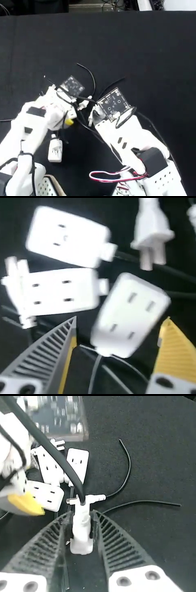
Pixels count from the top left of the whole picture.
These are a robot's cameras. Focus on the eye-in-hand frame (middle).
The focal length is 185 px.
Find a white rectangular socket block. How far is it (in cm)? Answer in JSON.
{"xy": [133, 300], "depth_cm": 10.7}
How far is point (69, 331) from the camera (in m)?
0.108
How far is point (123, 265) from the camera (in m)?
0.133
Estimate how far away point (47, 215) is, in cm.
12.4
